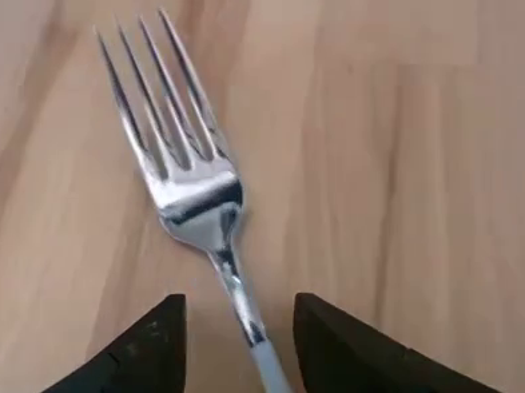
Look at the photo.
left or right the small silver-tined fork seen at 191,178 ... left
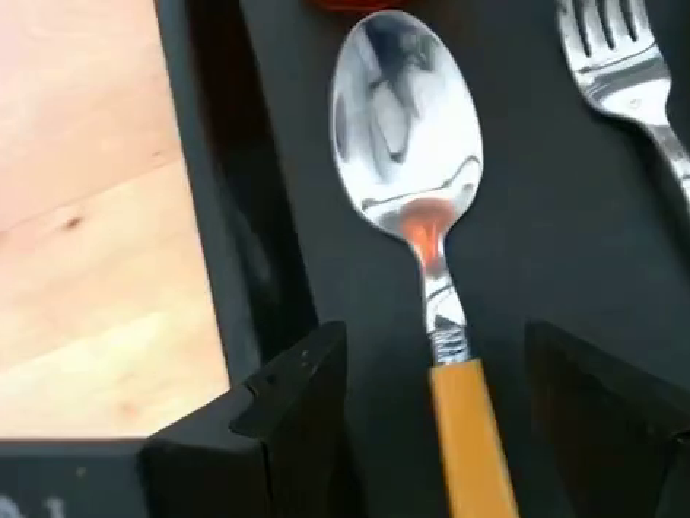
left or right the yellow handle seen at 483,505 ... right
